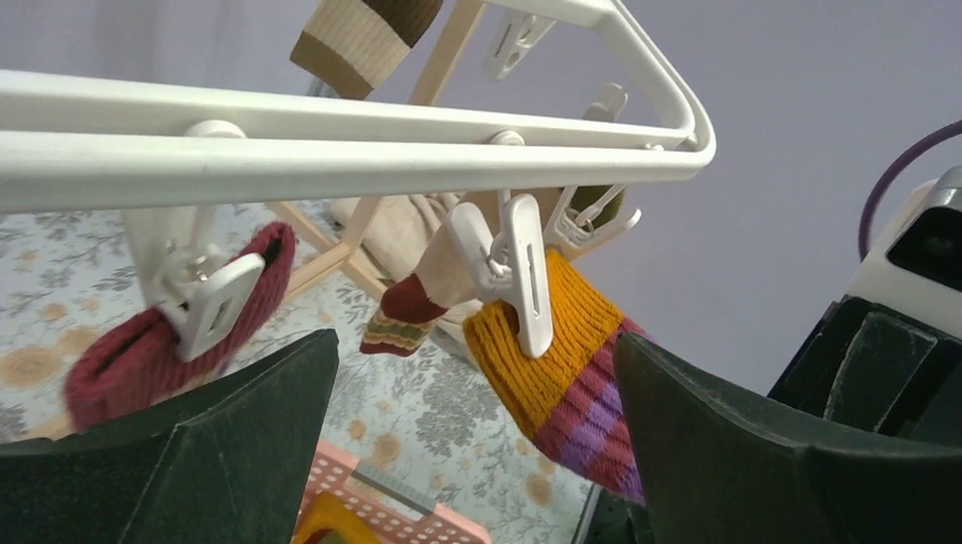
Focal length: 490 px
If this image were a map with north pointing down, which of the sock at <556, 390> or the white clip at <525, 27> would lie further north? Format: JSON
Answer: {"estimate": "the sock"}
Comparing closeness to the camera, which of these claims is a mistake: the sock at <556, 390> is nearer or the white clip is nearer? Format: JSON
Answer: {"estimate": "the white clip is nearer"}
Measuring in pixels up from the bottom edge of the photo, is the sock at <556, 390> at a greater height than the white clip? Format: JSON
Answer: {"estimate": "no"}
